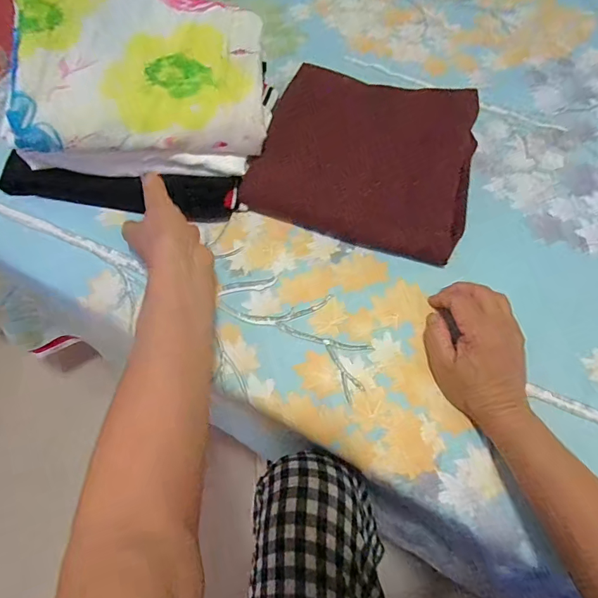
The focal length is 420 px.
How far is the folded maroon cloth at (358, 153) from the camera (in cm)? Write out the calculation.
Edges: (242, 178), (466, 213)
Real size ≈ 26.7 cm
Size in pixels = sqrt((466 - 242)^2 + (213 - 178)^2) = 227 px
Distance from the camera = focal length * real size / size in pixels = 420 * 26.7 / 227 = 49.4 cm
